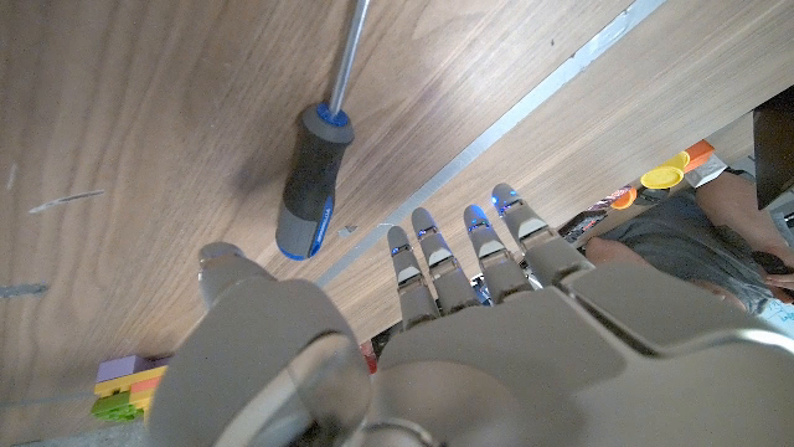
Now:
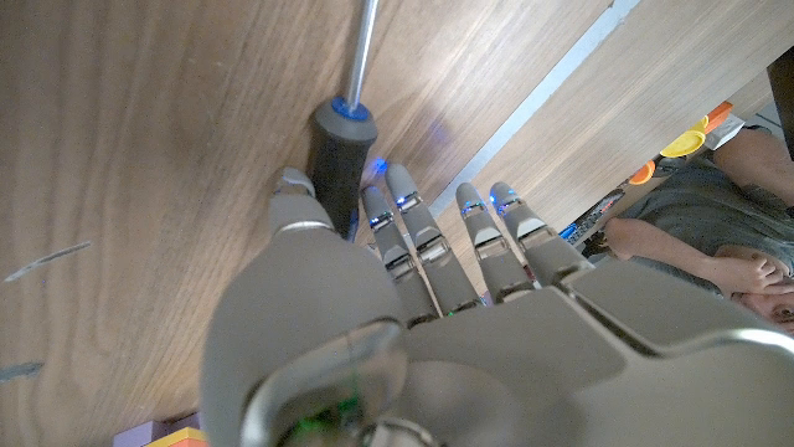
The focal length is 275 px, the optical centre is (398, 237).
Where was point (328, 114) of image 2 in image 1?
[312, 117]
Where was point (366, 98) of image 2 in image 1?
[348, 107]
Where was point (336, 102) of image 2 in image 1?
[321, 108]
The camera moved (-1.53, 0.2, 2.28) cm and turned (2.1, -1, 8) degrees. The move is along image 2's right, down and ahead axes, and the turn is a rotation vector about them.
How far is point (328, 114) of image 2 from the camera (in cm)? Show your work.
Match in image 1: (312, 117)
Lens distortion: small, but non-square pixels can throw off triangulation
Estimated depth ≈ 10.3 cm
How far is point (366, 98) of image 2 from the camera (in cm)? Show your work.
Match in image 1: (348, 107)
Lens distortion: small, but non-square pixels can throw off triangulation
Estimated depth ≈ 11.0 cm
